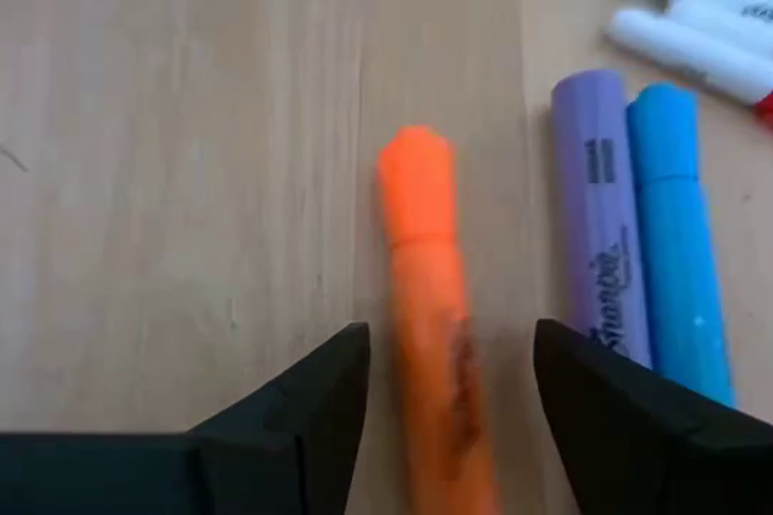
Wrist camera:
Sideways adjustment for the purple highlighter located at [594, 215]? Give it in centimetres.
Roughly 3.3 cm to the right for the purple highlighter located at [594, 215].
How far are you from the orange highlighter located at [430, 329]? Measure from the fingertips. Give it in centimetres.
I estimate 1.1 cm.
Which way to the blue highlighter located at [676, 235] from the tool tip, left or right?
Right, no doubt.
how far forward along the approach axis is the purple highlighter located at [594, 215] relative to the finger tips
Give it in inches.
Around 0.3 in forward.
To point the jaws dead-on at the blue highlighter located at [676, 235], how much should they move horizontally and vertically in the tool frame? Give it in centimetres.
The in-plane displacement from the gripper axis to the blue highlighter located at [676, 235] amounts to 5.3 cm to the right and 2.3 cm up.
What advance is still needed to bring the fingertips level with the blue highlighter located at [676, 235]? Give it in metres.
The blue highlighter located at [676, 235]: 0.007 m.
